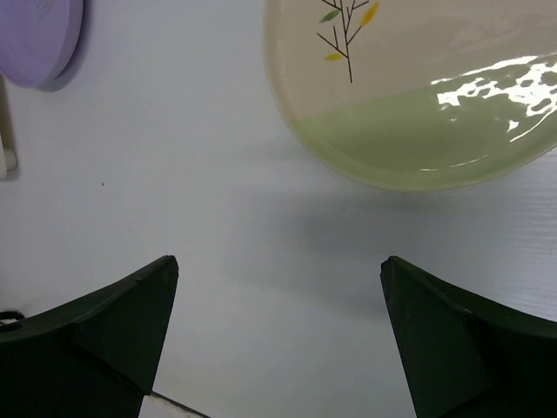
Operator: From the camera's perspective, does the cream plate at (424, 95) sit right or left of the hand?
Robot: right
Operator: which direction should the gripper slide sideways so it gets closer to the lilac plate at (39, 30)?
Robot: left
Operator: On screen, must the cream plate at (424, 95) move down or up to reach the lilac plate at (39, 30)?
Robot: up
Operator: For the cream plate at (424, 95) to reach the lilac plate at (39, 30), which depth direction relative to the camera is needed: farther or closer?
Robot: farther
